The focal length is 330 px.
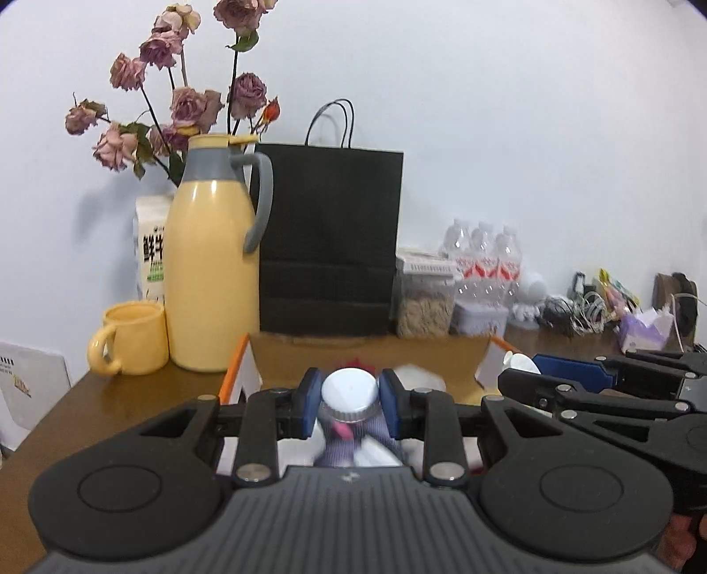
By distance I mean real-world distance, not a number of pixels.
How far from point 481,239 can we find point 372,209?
0.285 metres

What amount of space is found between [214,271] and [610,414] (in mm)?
405

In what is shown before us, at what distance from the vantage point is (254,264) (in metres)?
0.423

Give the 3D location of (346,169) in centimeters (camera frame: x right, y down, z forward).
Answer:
(-0.8, -20.6, 51.7)

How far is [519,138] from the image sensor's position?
0.638 metres

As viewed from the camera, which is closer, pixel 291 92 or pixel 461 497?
pixel 461 497

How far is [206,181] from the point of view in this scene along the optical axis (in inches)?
14.54

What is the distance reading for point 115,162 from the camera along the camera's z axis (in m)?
0.351

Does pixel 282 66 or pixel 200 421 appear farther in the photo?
pixel 282 66

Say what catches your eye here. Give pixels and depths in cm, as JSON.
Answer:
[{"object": "yellow jug", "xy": [211, 283], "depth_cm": 38.5}, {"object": "yellow mug", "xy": [132, 337], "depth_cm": 35.5}, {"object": "black paper bag", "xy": [329, 238], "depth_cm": 54.1}, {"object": "white-capped bottle", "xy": [349, 392], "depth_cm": 13.6}]

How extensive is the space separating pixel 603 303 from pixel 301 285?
0.756m

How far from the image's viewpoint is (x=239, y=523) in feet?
0.143

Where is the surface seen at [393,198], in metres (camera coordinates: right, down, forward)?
(0.070, -0.159, 0.526)

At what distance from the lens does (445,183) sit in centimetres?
64.8

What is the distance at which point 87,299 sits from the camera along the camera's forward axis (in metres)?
0.595

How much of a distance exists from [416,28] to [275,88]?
0.344 meters

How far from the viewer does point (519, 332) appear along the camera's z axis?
66.3 cm

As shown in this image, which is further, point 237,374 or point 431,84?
point 431,84
